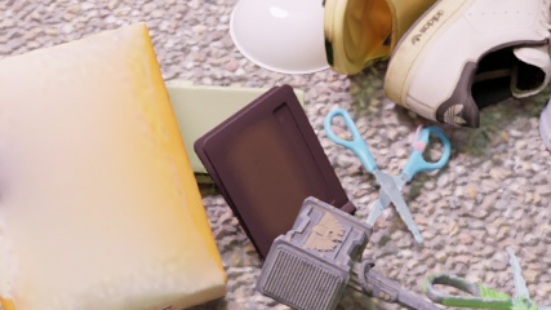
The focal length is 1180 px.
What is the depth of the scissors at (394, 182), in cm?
90.8
